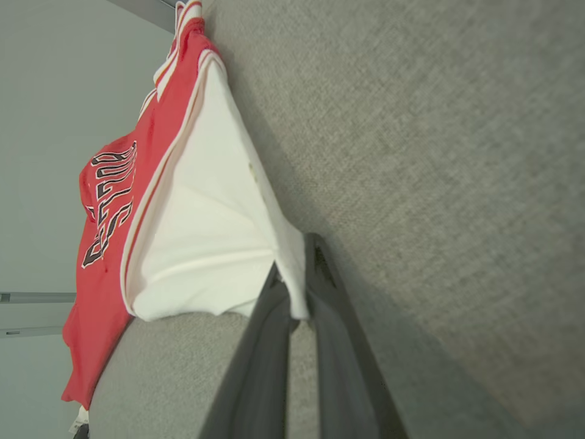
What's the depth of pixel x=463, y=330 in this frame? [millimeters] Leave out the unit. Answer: 72
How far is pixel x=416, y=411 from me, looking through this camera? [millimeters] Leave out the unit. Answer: 78
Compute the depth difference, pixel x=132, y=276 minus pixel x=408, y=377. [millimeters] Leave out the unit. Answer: 113
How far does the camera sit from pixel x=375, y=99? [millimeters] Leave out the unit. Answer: 94
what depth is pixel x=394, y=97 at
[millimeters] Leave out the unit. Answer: 89
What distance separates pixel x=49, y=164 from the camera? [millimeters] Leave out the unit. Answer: 622
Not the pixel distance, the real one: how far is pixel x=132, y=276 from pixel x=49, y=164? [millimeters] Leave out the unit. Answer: 615
